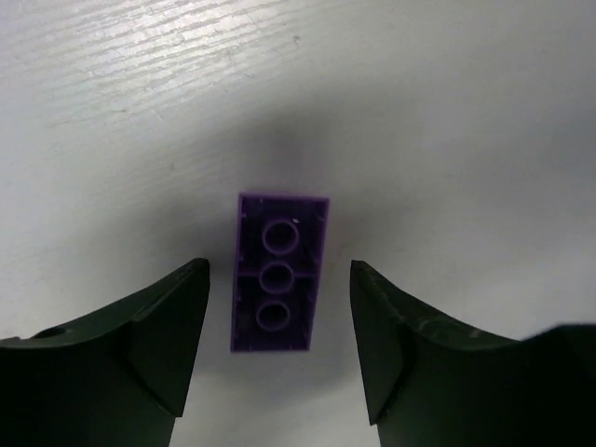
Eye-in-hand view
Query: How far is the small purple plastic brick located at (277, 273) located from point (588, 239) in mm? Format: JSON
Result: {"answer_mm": 158}
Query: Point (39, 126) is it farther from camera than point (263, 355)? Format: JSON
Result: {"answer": false}
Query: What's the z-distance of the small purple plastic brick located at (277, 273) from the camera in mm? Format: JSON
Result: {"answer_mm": 136}
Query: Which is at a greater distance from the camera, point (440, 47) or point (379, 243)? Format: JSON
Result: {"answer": "point (379, 243)"}
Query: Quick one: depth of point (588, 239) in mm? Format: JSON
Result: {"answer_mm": 179}
